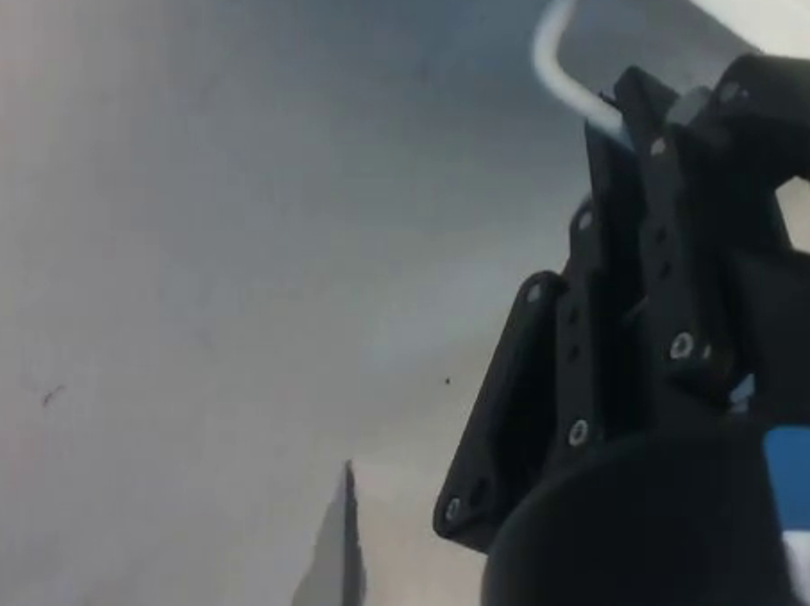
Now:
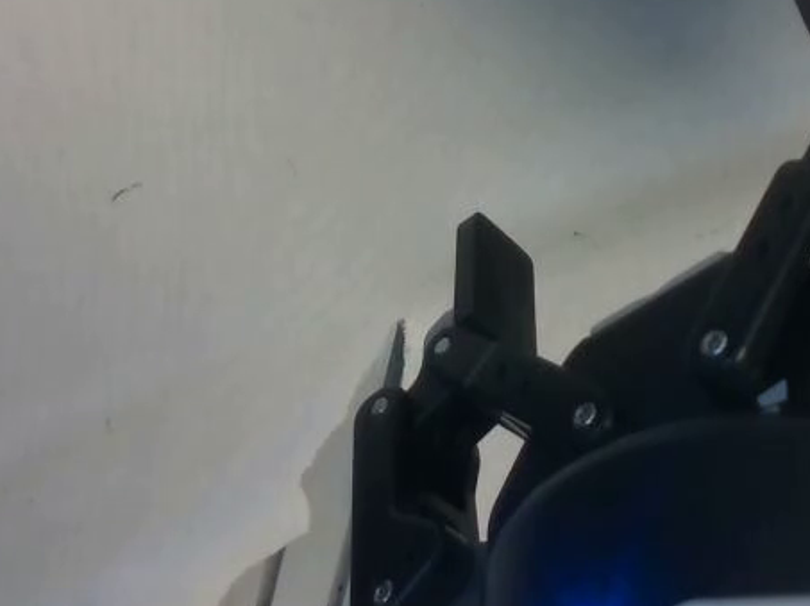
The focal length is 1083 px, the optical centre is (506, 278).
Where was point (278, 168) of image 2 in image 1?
[190, 345]
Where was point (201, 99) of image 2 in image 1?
[101, 297]
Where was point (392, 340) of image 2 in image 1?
[344, 484]
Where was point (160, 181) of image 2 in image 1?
[81, 379]
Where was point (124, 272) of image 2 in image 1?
[68, 468]
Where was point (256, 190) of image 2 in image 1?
[174, 369]
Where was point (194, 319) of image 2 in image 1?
[144, 498]
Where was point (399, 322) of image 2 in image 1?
[344, 465]
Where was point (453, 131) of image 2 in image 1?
[353, 277]
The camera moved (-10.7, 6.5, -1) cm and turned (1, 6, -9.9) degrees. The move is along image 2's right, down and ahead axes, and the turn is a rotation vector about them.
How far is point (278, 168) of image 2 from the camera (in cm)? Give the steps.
Same point in image 1: (190, 345)
Lens distortion: small
With the camera's turn undone = (190, 345) rotated by (-1, -6, 9.9) degrees = (54, 299)
Shift in x = 54 - 278 = -224 px
Pixels from centre = 54 - 506 = -452 px
Depth = (focal length * move right - pixels from centre * move ahead) / shift = (1083 * (-10.7) - (-452) * (-1)) / (-224) = (-11588.1 - 452) / (-224) = -12040.1 / (-224) = 53.8 cm
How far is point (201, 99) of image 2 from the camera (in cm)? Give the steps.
Same point in image 1: (101, 297)
Lens distortion: small
With the camera's turn undone = (101, 297) rotated by (-1, -6, 9.9) degrees = (-32, 234)
Shift in x = -32 - 201 = -233 px
Pixels from centre = -32 - 506 = -538 px
Depth = (focal length * move right - pixels from centre * move ahead) / shift = (1083 * (-10.7) - (-538) * (-1)) / (-233) = (-11588.1 - 538) / (-233) = -12126.1 / (-233) = 52.0 cm
